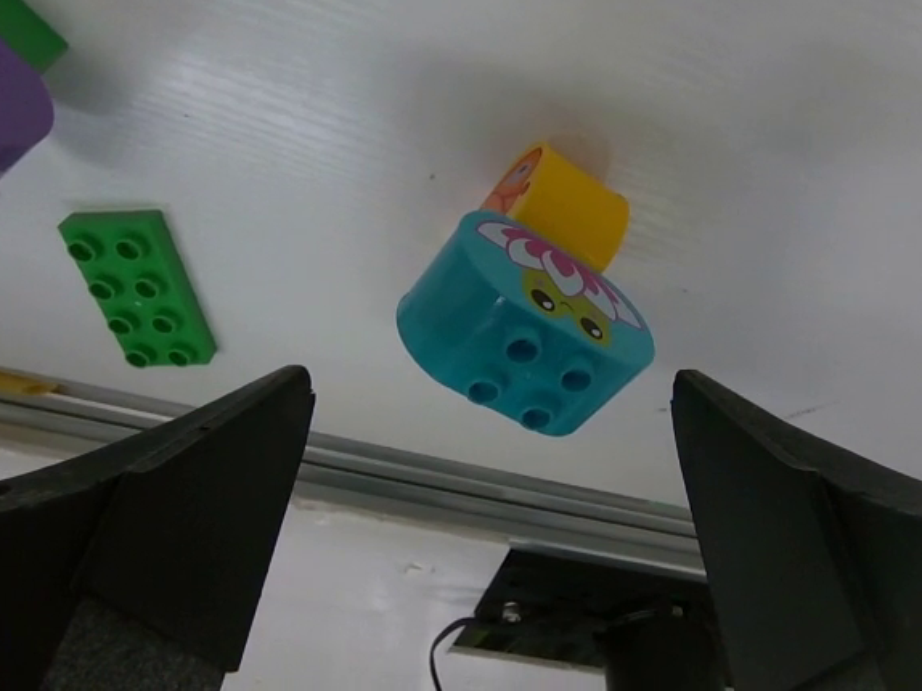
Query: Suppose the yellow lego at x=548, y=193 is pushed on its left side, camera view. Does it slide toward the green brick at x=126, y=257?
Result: no
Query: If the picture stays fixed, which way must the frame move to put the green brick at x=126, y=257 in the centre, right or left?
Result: left
